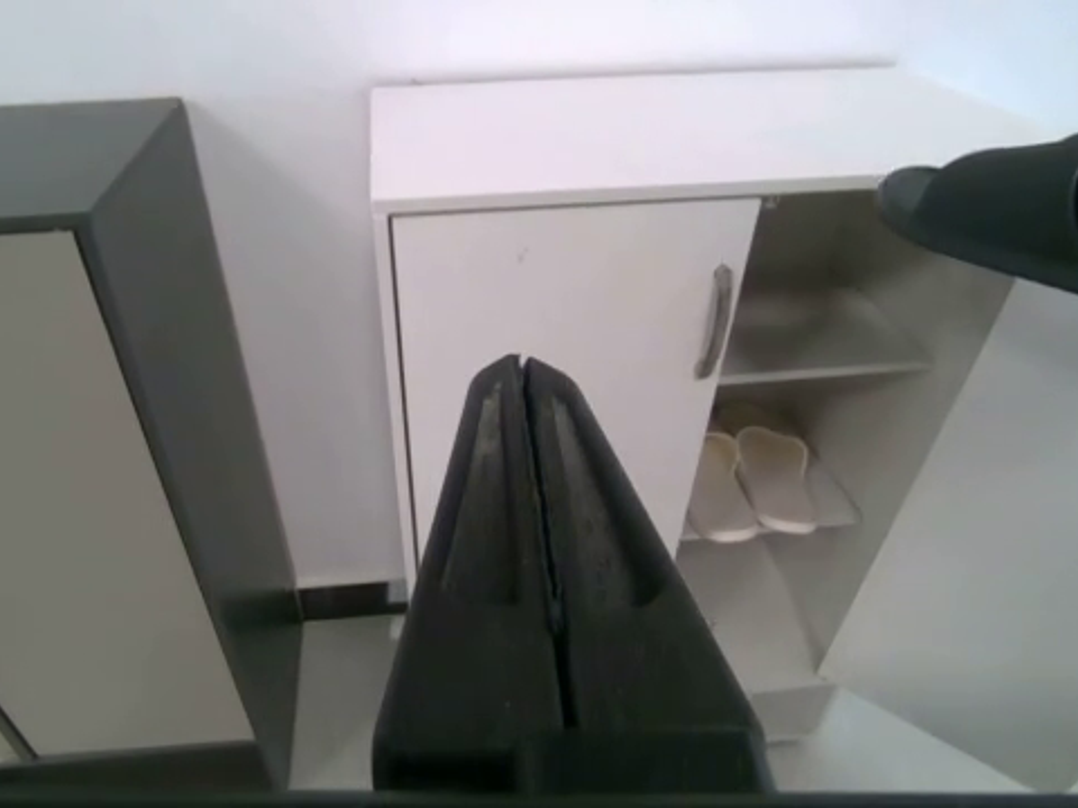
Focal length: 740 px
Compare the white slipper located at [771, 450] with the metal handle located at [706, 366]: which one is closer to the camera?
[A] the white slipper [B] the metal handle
B

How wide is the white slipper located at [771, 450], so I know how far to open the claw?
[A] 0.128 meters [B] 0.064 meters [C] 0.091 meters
B

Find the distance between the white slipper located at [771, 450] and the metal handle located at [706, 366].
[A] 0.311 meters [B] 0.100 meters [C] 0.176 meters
A

